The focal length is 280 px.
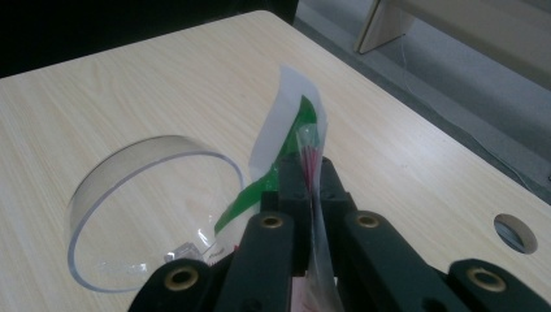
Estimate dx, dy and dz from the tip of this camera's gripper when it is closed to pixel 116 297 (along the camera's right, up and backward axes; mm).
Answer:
(-140, -110, -119)

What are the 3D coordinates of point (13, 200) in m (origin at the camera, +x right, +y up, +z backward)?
(-0.247, -0.042, -0.266)

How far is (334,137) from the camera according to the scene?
1.253 feet

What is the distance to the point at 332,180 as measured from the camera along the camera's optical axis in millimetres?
91

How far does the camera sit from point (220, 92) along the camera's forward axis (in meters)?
0.398

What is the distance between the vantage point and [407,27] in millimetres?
1884

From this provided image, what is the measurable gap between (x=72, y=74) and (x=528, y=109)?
2.212 m

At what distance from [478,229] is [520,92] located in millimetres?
2014

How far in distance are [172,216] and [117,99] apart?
0.185 meters

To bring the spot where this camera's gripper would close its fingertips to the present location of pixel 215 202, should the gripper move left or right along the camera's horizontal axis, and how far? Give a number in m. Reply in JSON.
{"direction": "left", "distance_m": 0.072}

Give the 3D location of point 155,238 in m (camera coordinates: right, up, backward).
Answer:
(-0.112, -0.077, -0.264)

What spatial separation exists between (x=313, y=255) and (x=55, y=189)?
30.5cm

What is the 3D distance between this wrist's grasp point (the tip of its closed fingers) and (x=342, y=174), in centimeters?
24.5

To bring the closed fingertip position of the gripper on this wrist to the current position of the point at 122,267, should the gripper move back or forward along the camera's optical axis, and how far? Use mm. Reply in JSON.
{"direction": "forward", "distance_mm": 132}

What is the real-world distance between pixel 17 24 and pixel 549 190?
1.928 metres

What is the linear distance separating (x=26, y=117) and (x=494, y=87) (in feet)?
7.319

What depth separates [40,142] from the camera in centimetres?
30.8

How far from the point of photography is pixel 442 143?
1.339 ft

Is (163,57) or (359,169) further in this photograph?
(163,57)

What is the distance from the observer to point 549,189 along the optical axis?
1.309 meters

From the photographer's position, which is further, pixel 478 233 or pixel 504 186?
pixel 504 186

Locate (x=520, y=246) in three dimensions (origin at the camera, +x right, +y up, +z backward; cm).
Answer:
(28.3, -10.4, -32.3)

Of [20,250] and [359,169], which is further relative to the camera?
[359,169]

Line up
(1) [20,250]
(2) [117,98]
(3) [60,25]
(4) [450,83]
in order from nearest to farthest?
(1) [20,250] < (2) [117,98] < (3) [60,25] < (4) [450,83]

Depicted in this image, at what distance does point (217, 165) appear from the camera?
1.064ft

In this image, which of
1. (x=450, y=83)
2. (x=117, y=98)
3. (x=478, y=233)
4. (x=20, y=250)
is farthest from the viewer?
(x=450, y=83)

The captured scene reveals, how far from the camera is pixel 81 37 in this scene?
0.522 metres
